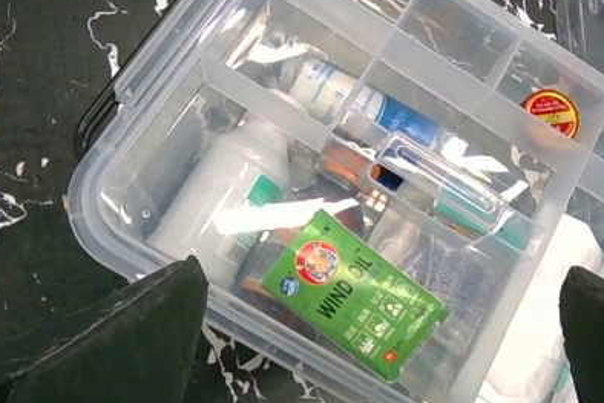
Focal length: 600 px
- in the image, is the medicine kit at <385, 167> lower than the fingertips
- No.
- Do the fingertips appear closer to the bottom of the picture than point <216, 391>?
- No.
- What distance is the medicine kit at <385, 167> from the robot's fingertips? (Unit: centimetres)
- Roughly 8.3 cm.
